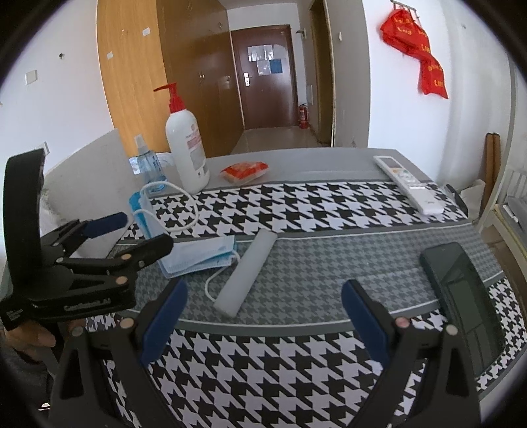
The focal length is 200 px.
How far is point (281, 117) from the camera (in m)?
3.343
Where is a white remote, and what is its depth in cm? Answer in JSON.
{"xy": [423, 200], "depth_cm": 23.0}
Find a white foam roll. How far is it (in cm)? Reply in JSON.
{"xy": [236, 287], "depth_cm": 17.7}
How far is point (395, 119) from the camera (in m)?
0.954
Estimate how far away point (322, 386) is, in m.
0.109
